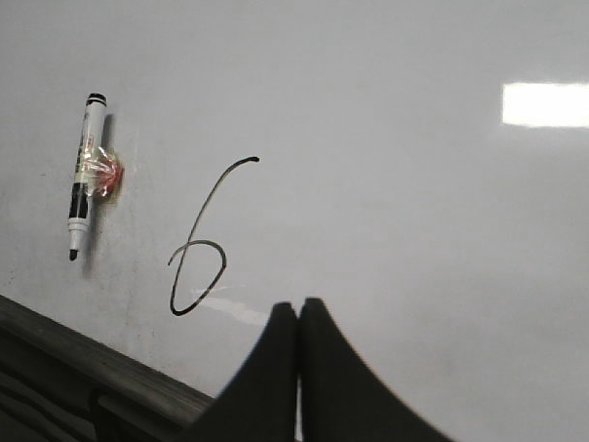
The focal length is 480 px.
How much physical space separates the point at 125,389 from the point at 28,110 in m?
0.33

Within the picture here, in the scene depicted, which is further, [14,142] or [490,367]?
[14,142]

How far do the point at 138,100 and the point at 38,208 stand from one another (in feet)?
0.44

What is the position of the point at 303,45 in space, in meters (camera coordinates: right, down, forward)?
(0.007, -0.125, 0.338)

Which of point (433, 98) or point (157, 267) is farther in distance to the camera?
point (157, 267)

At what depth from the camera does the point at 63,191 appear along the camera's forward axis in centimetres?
42.5

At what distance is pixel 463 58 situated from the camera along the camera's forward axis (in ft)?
0.89

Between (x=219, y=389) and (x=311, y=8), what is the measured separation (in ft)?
0.88

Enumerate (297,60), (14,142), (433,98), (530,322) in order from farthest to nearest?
(14,142) → (297,60) → (433,98) → (530,322)

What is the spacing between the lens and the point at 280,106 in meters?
0.33

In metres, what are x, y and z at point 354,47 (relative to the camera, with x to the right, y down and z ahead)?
(0.040, -0.115, 0.313)

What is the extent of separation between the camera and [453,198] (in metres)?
0.25

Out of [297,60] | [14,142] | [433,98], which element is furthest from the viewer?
[14,142]

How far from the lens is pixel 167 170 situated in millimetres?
365

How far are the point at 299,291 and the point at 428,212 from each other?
86 mm

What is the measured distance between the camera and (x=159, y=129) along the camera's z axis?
0.38 m

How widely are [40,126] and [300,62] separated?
11.76 inches

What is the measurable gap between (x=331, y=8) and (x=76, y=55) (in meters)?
0.29

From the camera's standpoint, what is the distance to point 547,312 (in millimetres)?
217

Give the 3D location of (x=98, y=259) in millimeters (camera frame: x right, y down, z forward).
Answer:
(-151, 29, 373)

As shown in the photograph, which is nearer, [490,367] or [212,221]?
[490,367]

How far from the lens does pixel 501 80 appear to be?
10.09 inches

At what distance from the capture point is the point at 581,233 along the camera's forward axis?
0.22 metres
